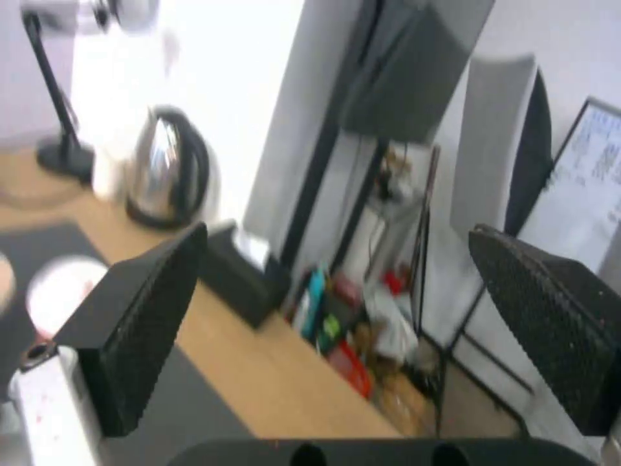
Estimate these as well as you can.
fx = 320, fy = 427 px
What's the front-to-back distance from the black tissue box at x=239, y=278 to the point at x=542, y=36, relative to the camera? Tell me briefly.
Answer: by 148 centimetres
What's the front-to-back distance from the point at x=24, y=231 to the point at x=306, y=310, relative to the camera? Tell me briefly.
Answer: by 41 centimetres
What's the front-to-back distance from the point at x=276, y=391 to the point at x=569, y=109, relative to the camera? Tell me briefly.
Answer: by 148 centimetres
Does the point at x=561, y=151 lie beyond 300 centimetres of the camera? True or false?
Answer: false
What distance separates the point at x=607, y=206 from the camera? Answer in a sentence.
Answer: It's roughly 184 centimetres from the lens.
I'd like to know the distance between the point at x=24, y=231 and the black tissue box at x=239, y=278. Tell me briefly.
Answer: Roughly 45 centimetres in a straight line.
Now find how far the point at x=607, y=206 is from the point at x=561, y=151. Tell me briefly.
Answer: Straight line: 34 centimetres.
Checking: how far is the point at x=542, y=36 from the point at x=569, y=109? Tell me briefly.
Answer: Roughly 44 centimetres in a straight line.
